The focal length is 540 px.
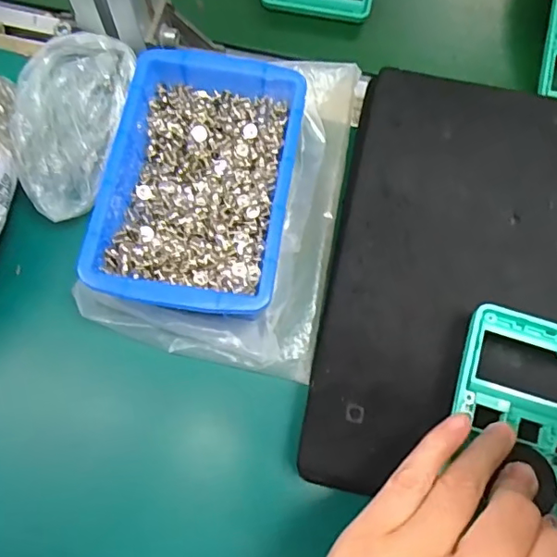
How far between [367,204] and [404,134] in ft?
0.167

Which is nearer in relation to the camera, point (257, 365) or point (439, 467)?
point (439, 467)

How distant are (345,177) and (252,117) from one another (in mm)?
67

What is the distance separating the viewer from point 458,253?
29.9 cm

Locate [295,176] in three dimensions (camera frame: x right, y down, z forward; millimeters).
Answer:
(11, -65, 345)

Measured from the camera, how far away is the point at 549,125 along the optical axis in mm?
326

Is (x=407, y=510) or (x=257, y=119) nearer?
(x=407, y=510)

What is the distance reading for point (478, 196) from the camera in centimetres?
31.4

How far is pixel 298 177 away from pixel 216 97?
69 mm

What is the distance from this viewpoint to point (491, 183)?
0.316m

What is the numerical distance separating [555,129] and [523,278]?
9.9cm

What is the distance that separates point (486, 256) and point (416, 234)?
0.132 feet

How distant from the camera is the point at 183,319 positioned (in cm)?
29.4

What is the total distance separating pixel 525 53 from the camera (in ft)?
1.278

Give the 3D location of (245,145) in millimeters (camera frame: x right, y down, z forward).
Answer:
(-19, -79, 319)

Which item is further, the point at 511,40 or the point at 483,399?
the point at 511,40

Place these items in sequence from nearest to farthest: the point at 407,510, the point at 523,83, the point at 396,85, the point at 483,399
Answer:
the point at 407,510, the point at 483,399, the point at 396,85, the point at 523,83

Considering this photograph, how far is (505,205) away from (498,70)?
148 millimetres

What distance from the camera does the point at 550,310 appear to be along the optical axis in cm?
29.2

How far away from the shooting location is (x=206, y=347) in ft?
0.999

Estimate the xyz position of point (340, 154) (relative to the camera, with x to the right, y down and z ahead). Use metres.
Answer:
(0.038, -0.078, 0.337)

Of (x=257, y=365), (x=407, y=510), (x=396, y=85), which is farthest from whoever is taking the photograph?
(x=396, y=85)

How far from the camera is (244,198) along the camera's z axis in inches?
12.15
